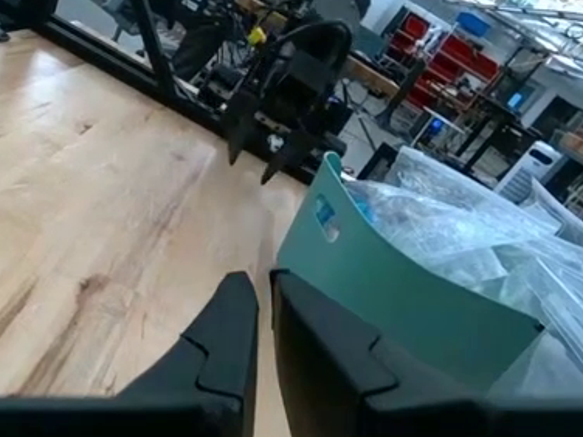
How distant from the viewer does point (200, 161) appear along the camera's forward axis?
0.64 metres

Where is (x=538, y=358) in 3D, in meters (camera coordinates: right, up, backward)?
(0.158, -0.091, -0.354)

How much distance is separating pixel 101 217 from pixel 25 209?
0.06 m

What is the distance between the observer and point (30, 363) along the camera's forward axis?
0.26 meters

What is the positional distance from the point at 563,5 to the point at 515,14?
1.285 ft

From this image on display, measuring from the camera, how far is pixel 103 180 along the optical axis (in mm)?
456

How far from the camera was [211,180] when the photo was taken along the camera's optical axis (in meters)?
0.60

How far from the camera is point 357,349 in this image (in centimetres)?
7.3

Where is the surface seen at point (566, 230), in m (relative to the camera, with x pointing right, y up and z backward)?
(0.247, -0.010, -0.498)

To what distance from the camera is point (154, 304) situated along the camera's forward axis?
0.36 metres

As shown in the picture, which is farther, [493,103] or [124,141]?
[493,103]

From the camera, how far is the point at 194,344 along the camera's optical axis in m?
0.07

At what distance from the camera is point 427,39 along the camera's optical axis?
512.9 cm

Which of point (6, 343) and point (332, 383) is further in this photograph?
point (6, 343)

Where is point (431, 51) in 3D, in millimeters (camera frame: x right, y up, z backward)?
(1348, 1639, -5161)

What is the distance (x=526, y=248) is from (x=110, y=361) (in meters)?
0.33

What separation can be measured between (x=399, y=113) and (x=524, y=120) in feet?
3.85

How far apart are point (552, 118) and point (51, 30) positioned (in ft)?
17.73

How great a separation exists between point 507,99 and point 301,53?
17.099 feet

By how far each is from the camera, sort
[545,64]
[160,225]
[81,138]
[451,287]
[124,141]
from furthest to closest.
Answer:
[545,64] > [124,141] > [81,138] > [160,225] > [451,287]

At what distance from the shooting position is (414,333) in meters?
0.39

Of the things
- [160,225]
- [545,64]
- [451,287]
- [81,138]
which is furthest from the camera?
[545,64]

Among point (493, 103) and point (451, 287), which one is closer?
point (451, 287)
